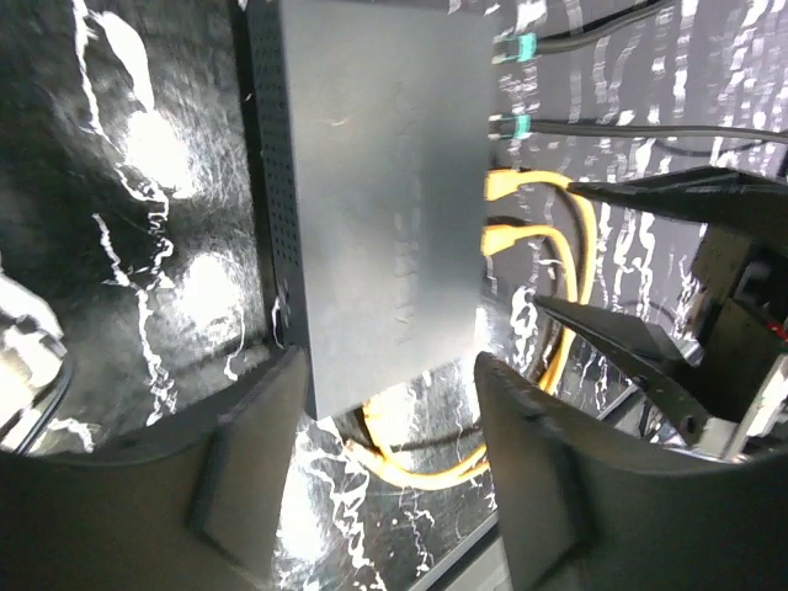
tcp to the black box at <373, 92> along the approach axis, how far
8.4 cm
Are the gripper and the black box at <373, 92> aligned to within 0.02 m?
no
